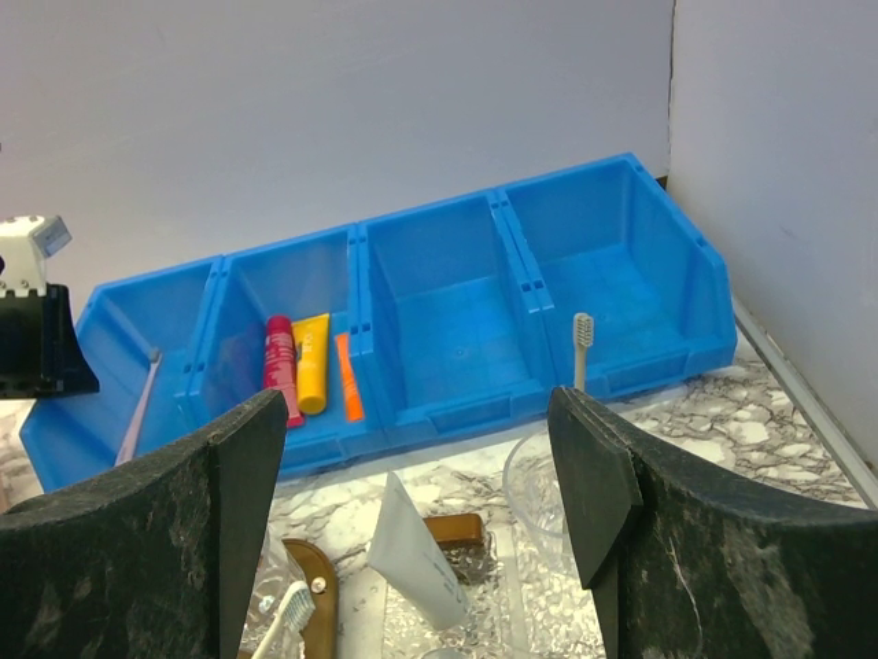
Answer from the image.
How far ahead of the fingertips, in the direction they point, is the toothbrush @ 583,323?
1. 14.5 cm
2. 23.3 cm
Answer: 1
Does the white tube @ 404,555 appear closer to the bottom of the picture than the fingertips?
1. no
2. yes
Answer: 2
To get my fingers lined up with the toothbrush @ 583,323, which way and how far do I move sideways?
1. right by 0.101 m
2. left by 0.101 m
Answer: 1
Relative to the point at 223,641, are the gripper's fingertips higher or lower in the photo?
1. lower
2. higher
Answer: 2
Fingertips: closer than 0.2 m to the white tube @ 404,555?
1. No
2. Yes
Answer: 2
